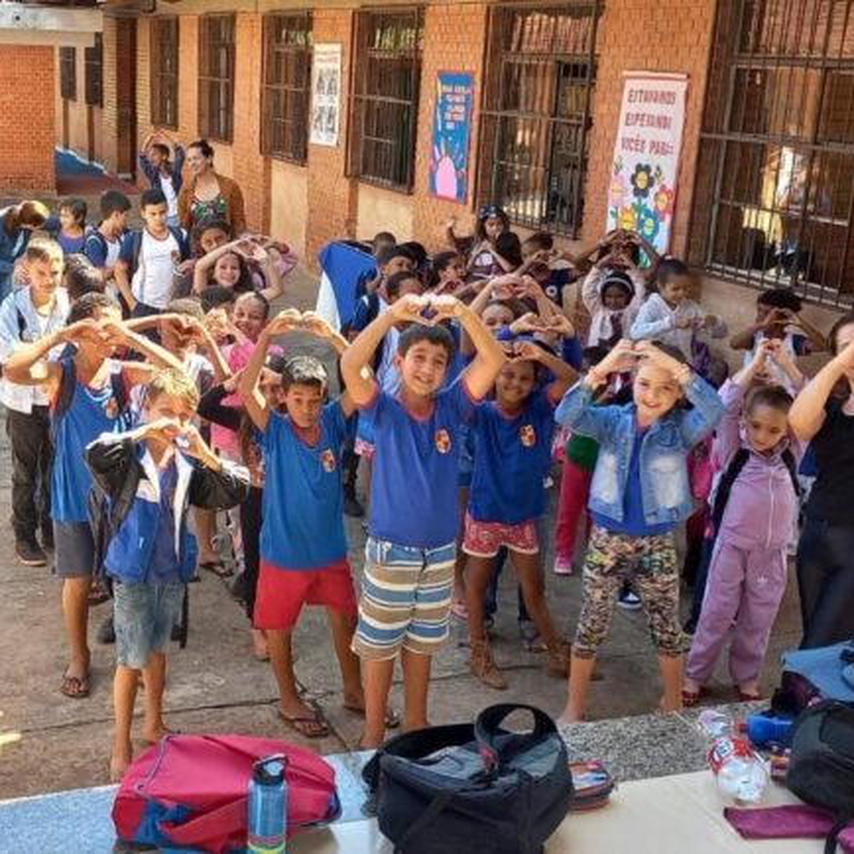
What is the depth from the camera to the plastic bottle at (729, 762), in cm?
354.5
